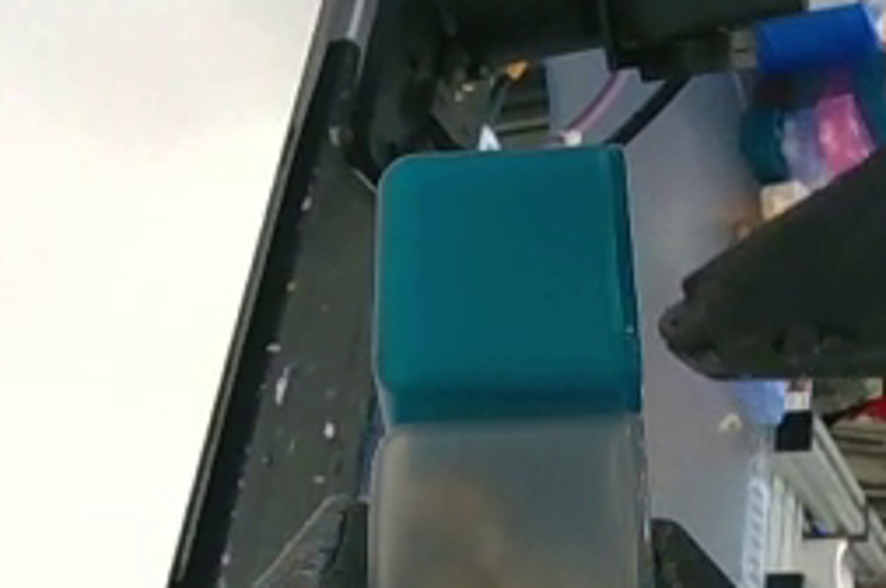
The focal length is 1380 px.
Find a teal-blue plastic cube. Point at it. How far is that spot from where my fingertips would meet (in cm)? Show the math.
Where the fingertips would meet: pixel (504, 529), depth ≈ 14.9 cm
Teal-blue plastic cube: pixel (506, 250), depth ≈ 12.3 cm
Ahead = object depth − fingertip depth = 12.3 − 14.9 = -2.6 cm
Right of the fingertips ≈ 0.1 cm
Down from the fingertips ≈ -2.8 cm
Straight-line distance = √(ahead² + right² + down²) = √((-2.6)² + 0.1² + (-2.8)²) = 3.8 cm
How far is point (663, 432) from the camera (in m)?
0.728
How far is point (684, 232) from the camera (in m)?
0.781
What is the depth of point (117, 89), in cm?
37.6
